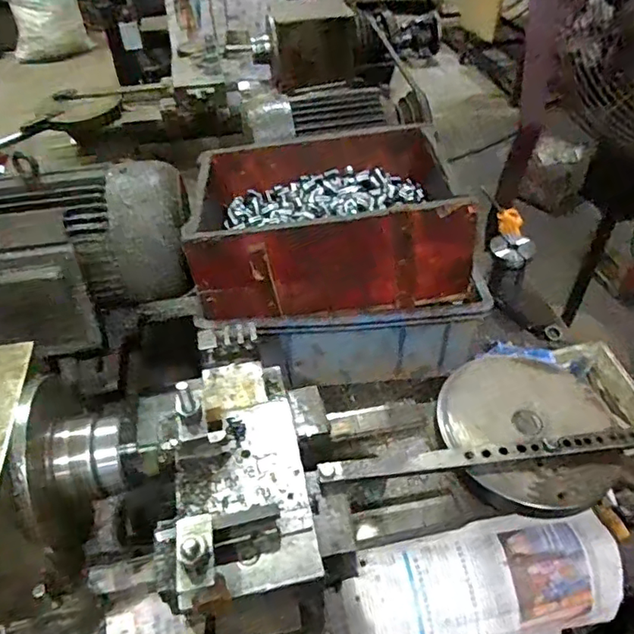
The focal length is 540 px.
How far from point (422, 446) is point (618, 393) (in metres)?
0.341

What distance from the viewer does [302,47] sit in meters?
1.196

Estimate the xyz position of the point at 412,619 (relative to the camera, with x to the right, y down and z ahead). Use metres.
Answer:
(0.100, 0.316, 0.562)

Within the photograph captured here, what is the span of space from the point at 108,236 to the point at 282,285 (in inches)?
8.82

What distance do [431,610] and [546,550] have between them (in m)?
0.141

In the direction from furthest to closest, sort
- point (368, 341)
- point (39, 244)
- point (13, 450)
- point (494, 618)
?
point (368, 341) > point (39, 244) > point (494, 618) > point (13, 450)

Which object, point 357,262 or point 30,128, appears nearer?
point 357,262

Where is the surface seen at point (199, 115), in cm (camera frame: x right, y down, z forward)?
(-26.3, -45.2, 121.1)

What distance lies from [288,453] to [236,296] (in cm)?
27.4

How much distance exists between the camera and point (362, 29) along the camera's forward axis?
4.051 feet

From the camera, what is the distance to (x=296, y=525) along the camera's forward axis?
447mm

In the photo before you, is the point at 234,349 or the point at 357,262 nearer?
the point at 234,349

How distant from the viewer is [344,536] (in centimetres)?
50.5

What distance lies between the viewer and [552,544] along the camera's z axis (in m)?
0.589

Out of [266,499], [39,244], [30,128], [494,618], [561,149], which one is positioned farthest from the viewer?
[561,149]

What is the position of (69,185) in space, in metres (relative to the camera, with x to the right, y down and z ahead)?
(-0.317, -0.168, 0.690)

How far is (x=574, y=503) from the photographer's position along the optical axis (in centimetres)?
52.4

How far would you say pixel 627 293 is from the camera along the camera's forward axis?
6.945ft

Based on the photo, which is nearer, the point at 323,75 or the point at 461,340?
the point at 461,340

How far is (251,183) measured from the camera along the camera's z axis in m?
0.846

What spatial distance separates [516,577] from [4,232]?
0.705 m

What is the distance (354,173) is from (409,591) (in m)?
0.576

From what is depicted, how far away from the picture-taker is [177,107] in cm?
121.2
